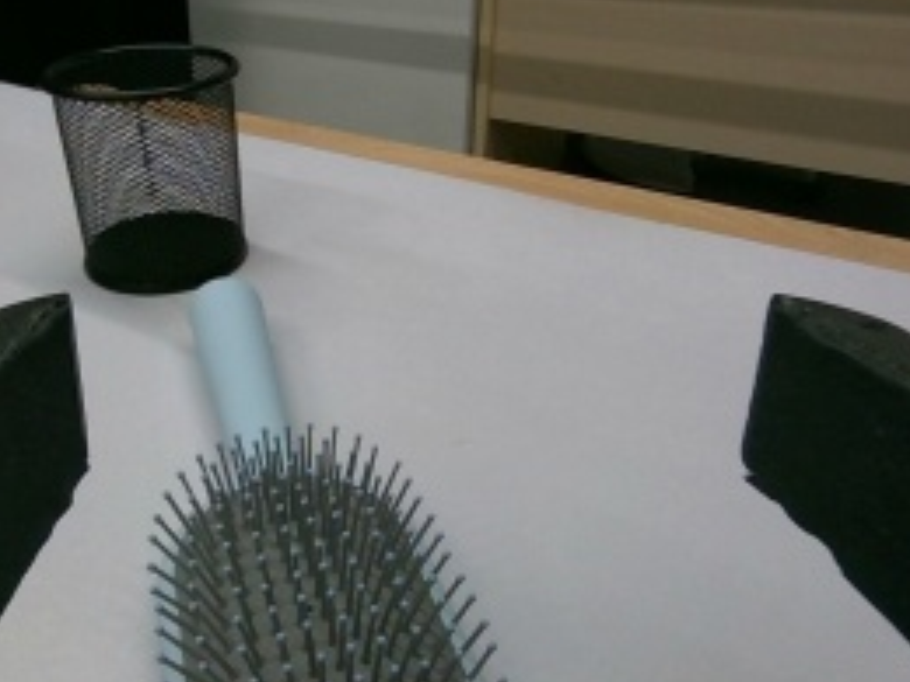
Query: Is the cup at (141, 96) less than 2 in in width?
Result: No
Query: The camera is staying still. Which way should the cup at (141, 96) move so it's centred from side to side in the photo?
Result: Right
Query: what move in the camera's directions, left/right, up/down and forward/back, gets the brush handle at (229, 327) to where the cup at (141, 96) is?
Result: 1.6 in to the left, then 3.6 in up, then 1.2 in forward
